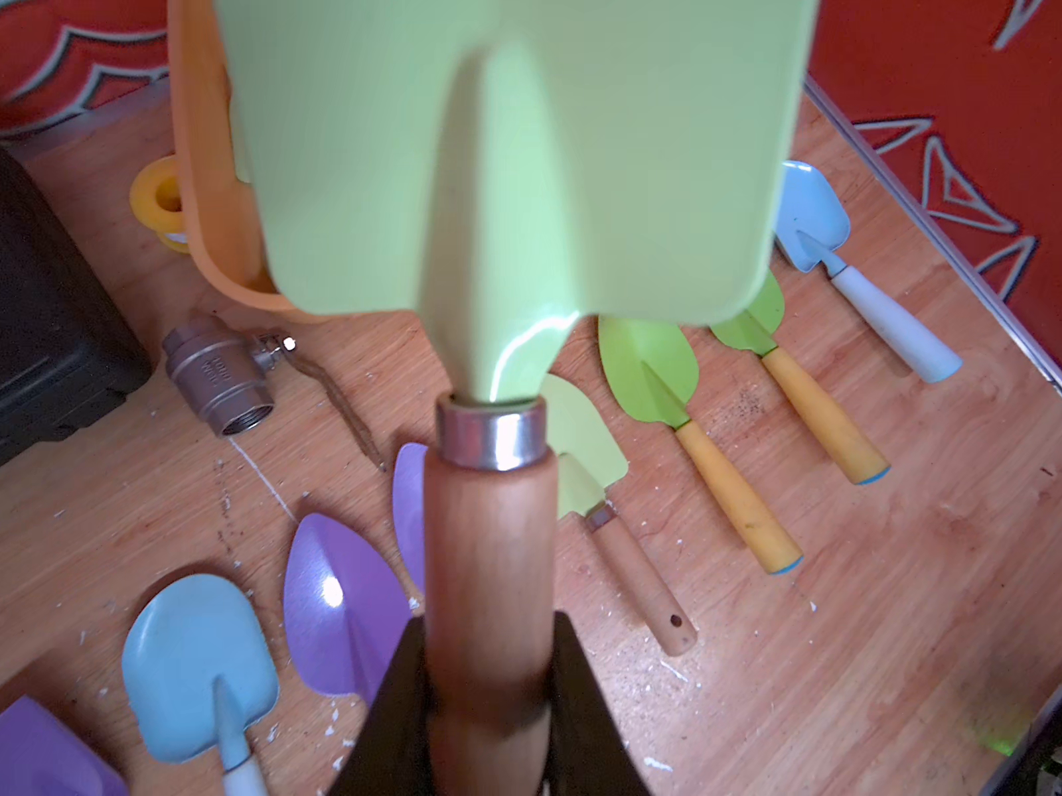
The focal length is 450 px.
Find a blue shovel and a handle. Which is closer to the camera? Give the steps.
Blue shovel: pixel (201, 678), depth ~ 26.0 cm
Handle: pixel (767, 540), depth ~ 28.6 cm
Comparison: 26.0 < 28.6
Closer: blue shovel
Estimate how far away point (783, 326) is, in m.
0.36
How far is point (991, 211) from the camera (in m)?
0.42
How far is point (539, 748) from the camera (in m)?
0.07
